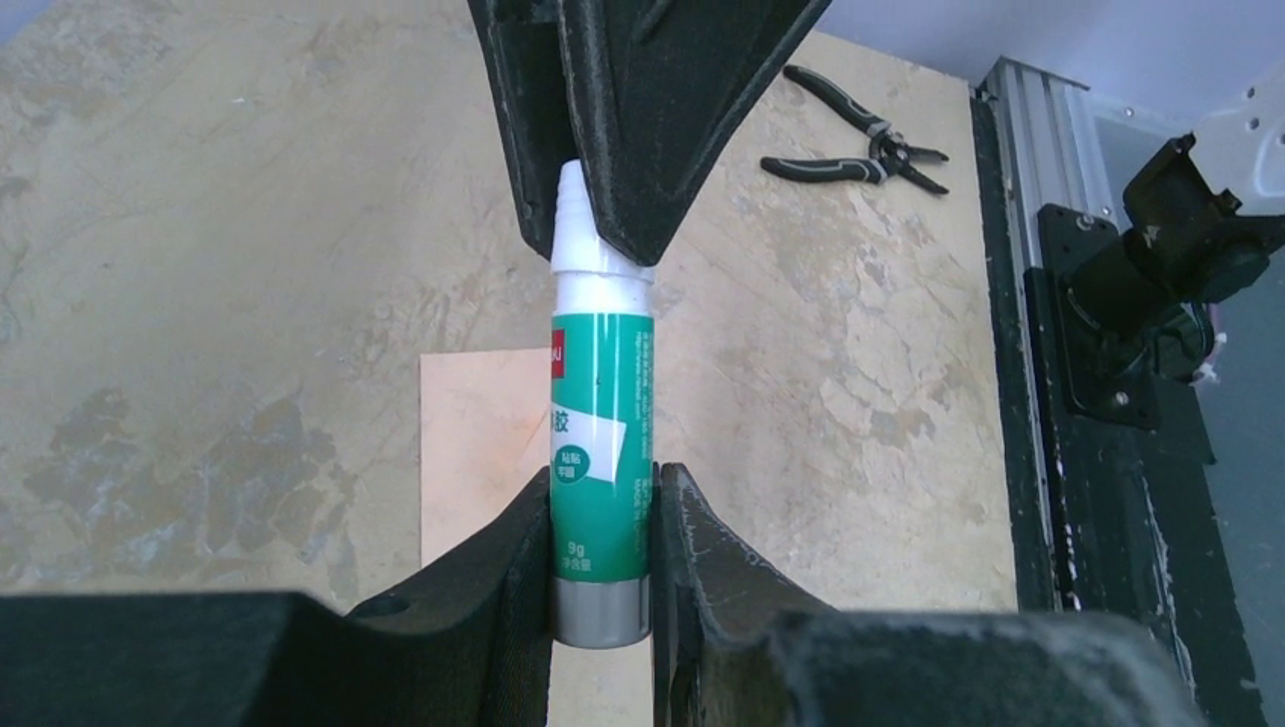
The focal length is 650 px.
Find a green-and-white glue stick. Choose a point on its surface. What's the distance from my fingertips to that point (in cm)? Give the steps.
Where the fingertips would meet: at (617, 476), depth ≈ 14.8 cm
Green-and-white glue stick: at (600, 415), depth ≈ 11.3 cm
Ahead = object depth − fingertip depth = 11.3 − 14.8 = -3.5 cm
Right of the fingertips ≈ -0.1 cm
Down from the fingertips ≈ -1.6 cm
Total distance = √(ahead² + right² + down²) = √((-3.5)² + (-0.1)² + (-1.6)²) = 3.8 cm
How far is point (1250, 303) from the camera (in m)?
0.548
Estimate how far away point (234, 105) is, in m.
0.435
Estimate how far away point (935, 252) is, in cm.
51.1
